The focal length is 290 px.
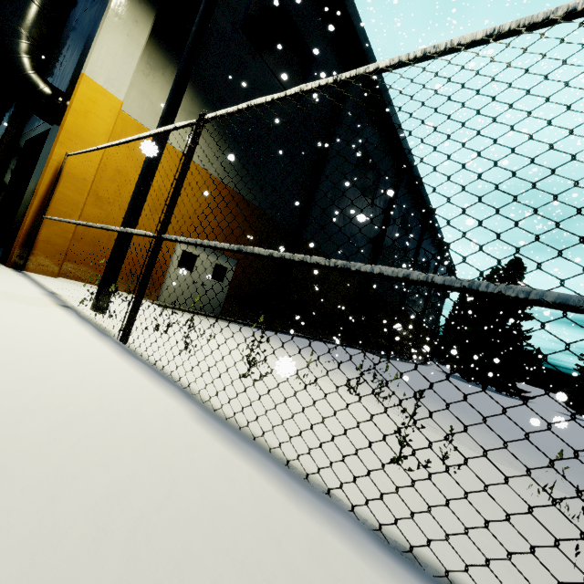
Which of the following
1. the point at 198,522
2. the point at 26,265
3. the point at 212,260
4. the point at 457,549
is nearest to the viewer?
the point at 198,522

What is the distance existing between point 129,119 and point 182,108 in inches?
74.2

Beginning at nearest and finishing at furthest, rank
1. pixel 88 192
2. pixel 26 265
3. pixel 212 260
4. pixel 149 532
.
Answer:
pixel 149 532
pixel 26 265
pixel 88 192
pixel 212 260

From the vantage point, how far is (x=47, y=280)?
6648 mm

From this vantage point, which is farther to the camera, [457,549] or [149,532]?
[457,549]

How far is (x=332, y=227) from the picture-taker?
58.9 feet

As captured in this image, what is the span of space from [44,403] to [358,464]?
6.99ft

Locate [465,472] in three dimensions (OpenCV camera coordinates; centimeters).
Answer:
(165, 172, 278)

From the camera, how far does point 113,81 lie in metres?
7.54

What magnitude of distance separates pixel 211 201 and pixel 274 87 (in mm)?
5794

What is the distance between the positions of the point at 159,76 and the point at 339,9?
1015 centimetres

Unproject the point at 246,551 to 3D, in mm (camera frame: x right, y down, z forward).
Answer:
(-177, 1018, 1146)

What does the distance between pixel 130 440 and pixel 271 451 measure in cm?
89

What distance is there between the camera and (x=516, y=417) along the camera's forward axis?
34.4ft

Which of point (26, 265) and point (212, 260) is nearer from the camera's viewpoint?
point (26, 265)

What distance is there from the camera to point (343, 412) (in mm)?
3496

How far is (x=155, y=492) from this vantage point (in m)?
1.30

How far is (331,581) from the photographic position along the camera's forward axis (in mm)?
1147

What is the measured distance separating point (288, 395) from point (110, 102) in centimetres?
875

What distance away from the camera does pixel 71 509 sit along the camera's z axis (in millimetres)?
1100

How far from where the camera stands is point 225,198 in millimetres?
11508

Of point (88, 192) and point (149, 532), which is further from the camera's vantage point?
point (88, 192)

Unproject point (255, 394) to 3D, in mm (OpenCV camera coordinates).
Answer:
(-388, 1105, 3145)
